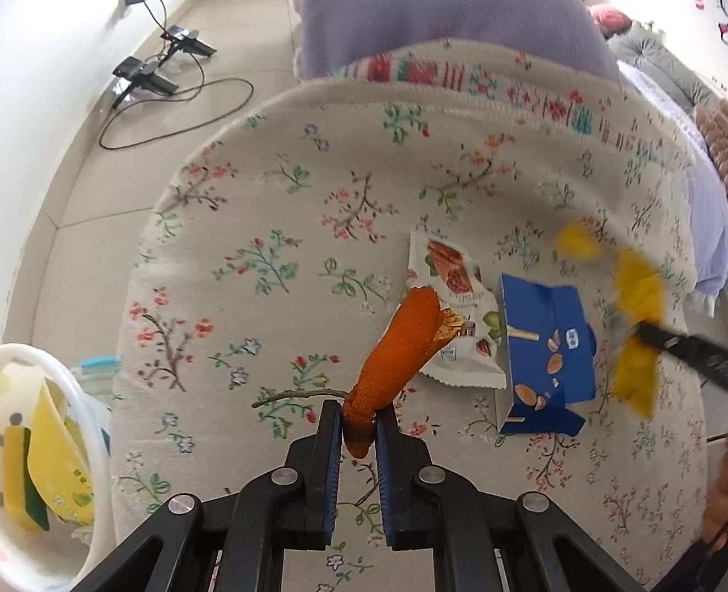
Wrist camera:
Give me the depth of the orange wrapper at pixel (397, 361). Tell me briefly.

3.9 inches from the camera.

So which is further, the surface at (609, 313) or the white snack bag at pixel (446, 273)? Answer in a sentence.

My answer is the surface at (609, 313).

Please tell me whether the surface at (114, 286) or the blue box at pixel (545, 361) is farther from the camera. Answer in a sentence.

The surface at (114, 286) is the farther one.

Depth check: which is nearer the camera, the flowery cloth at pixel (315, 218) or the surface at (243, 482)? Answer in a sentence.

That would be the surface at (243, 482).

Depth of the surface at (356, 46) from the viewer? Answer in a sentence.

I'd estimate 7.4 inches.

Find the depth of the surface at (394, 83). Answer in a sentence.

It's about 7.6 inches away.

